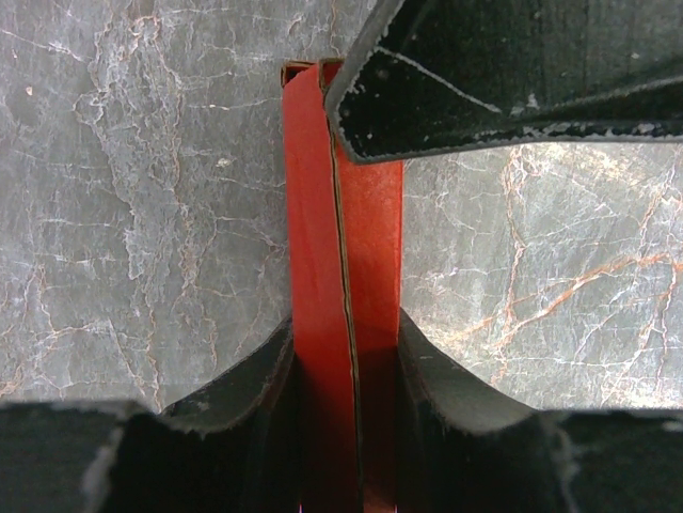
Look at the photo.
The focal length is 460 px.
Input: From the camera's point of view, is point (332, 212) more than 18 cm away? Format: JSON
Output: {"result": false}
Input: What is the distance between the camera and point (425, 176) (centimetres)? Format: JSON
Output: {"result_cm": 17.4}
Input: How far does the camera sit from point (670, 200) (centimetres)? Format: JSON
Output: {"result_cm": 17.3}
